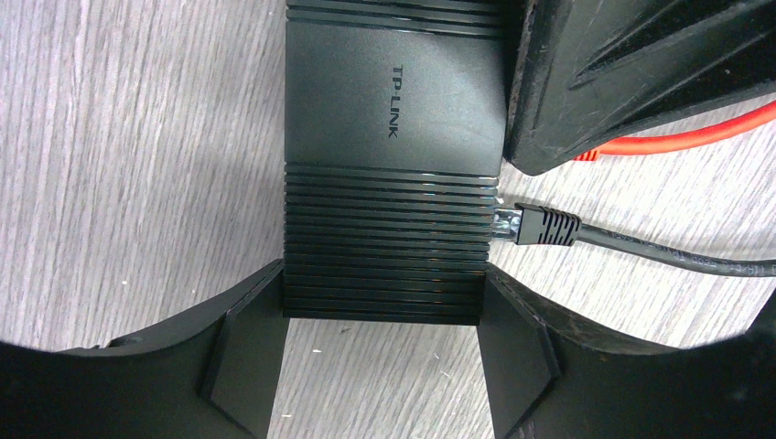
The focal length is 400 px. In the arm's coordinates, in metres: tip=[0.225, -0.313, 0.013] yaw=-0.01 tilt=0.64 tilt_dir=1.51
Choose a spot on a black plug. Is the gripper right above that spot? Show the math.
Black plug: at (541, 226)
Spot straight below the gripper: (379, 269)
Error right in the picture ≈ 0.056 m
Error up in the picture ≈ 0.020 m
Picture right, in the arm's axes = (cos(yaw), sin(yaw)) = (cos(-0.01), sin(-0.01)) = (1.000, -0.010)
Picture up, in the arm's axes = (-sin(yaw), cos(yaw)) = (0.010, 1.000)
Move = error right * picture right + error up * picture up = 0.056 * (1.000, -0.010) + 0.020 * (0.010, 1.000) = (0.056, 0.019) m
Target = tip + move = (0.225, -0.313) + (0.056, 0.019) = (0.281, -0.294) m
Distance to move = sqrt(0.056^2 + 0.019^2) = 0.059 m
Lined up (within 0.02 m)? 0.059 >= 0.02, so no
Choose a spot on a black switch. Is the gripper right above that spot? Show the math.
Black switch: at (393, 183)
Spot straight below the gripper: (379, 269)
Error right in the picture ≈ 0.004 m
Error up in the picture ≈ 0.036 m
Picture right, in the arm's axes = (cos(yaw), sin(yaw)) = (cos(-0.01), sin(-0.01)) = (1.000, -0.010)
Picture up, in the arm's axes = (-sin(yaw), cos(yaw)) = (0.010, 1.000)
Move = error right * picture right + error up * picture up = 0.004 * (1.000, -0.010) + 0.036 * (0.010, 1.000) = (0.004, 0.036) m
Target = tip + move = (0.225, -0.313) + (0.004, 0.036) = (0.229, -0.277) m
Distance to move = sqrt(0.004^2 + 0.036^2) = 0.036 m
Lined up (within 0.02 m)? 0.036 >= 0.02, so no
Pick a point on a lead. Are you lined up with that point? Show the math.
Lead: at (678, 259)
Spot straight below the gripper: (379, 269)
Error right in the picture ≈ 0.118 m
Error up in the picture ≈ 0.003 m
Picture right, in the arm's axes = (cos(yaw), sin(yaw)) = (cos(-0.01), sin(-0.01)) = (1.000, -0.010)
Picture up, in the arm's axes = (-sin(yaw), cos(yaw)) = (0.010, 1.000)
Move = error right * picture right + error up * picture up = 0.118 * (1.000, -0.010) + 0.003 * (0.010, 1.000) = (0.118, 0.002) m
Target = tip + move = (0.225, -0.313) + (0.118, 0.002) = (0.343, -0.311) m
Distance to move = sqrt(0.118^2 + 0.002^2) = 0.118 m
Lined up (within 0.02 m)? 0.118 >= 0.02, so no
